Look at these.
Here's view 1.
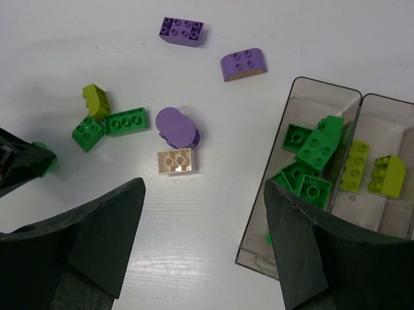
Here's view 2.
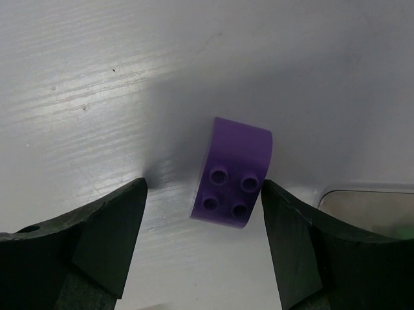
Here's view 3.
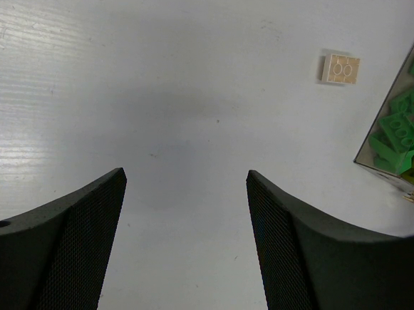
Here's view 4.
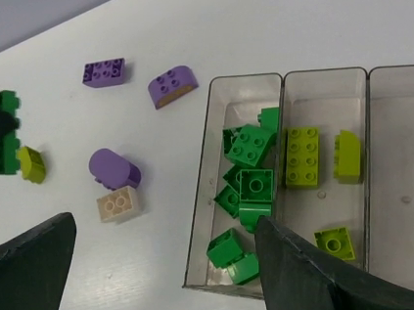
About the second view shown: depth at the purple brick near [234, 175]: 4.9 inches
